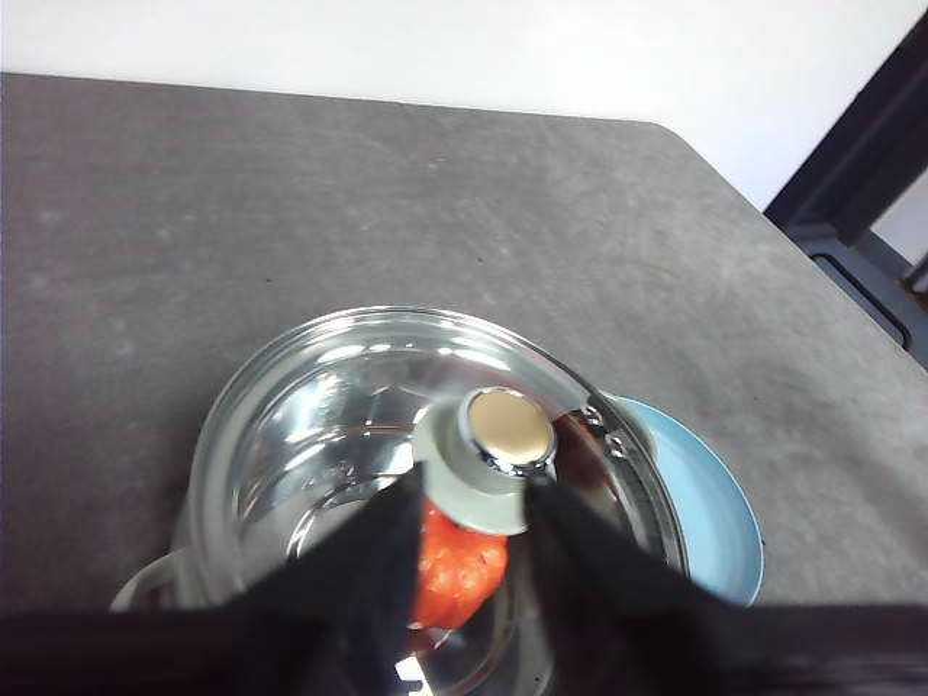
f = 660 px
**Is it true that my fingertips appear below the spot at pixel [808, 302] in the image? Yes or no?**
Yes.

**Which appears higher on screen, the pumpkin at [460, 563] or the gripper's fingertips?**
In the camera image, the gripper's fingertips appear higher than the pumpkin at [460, 563].

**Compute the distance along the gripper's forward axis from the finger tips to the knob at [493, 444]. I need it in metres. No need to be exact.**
0.12 metres.

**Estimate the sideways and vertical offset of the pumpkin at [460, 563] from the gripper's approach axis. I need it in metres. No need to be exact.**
Move the gripper 0.01 metres to the left and 0.13 metres down.

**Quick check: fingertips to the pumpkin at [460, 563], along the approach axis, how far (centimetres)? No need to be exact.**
14 centimetres in the pointing direction.

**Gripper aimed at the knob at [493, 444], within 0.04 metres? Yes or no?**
No.

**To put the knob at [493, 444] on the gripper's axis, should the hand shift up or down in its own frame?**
In gripper coordinates, the vertical direction toward the knob at [493, 444] is down.

